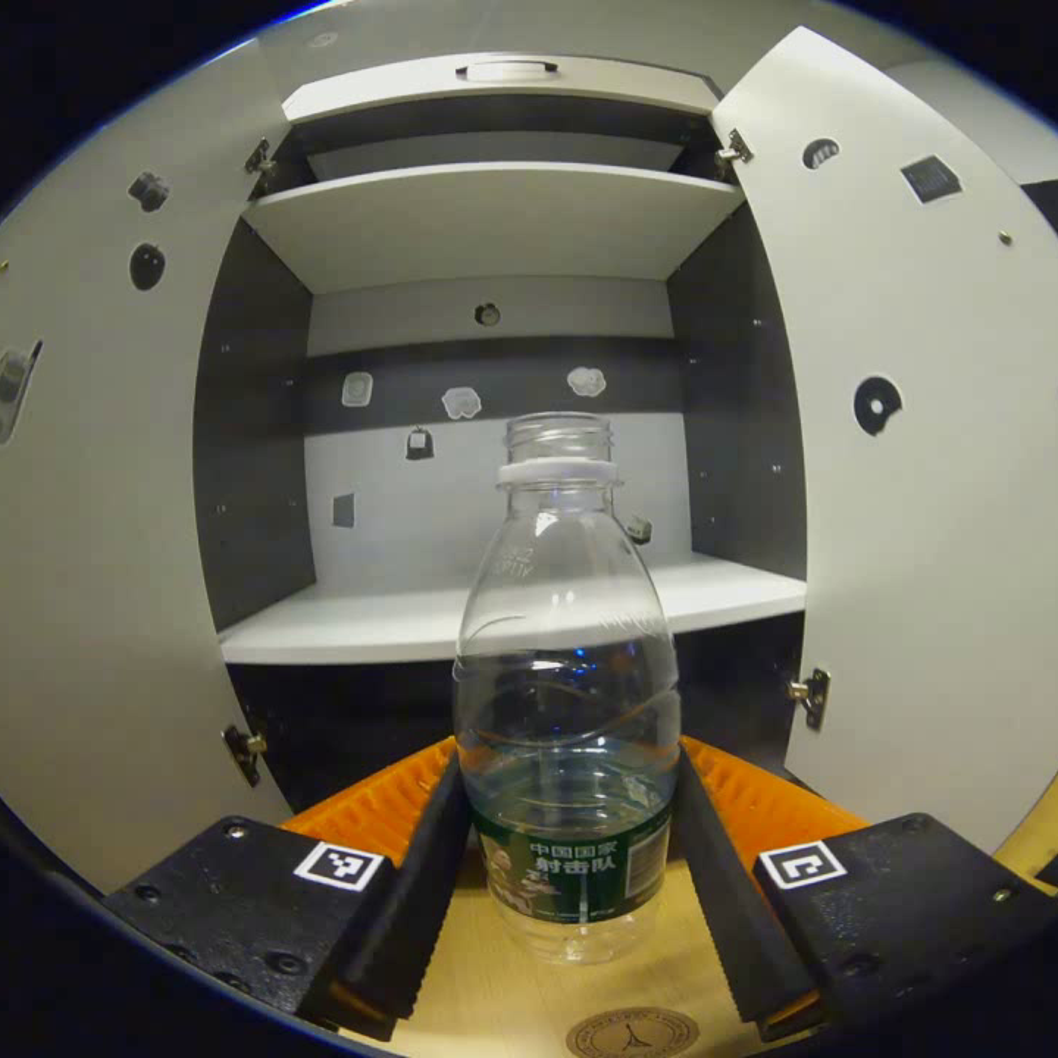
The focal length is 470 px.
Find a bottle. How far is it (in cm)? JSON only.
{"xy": [566, 689], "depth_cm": 10.1}
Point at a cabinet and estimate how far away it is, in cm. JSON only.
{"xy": [492, 219], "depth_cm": 38.7}
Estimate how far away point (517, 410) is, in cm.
55.2
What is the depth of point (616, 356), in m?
0.571
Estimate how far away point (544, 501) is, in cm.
11.5
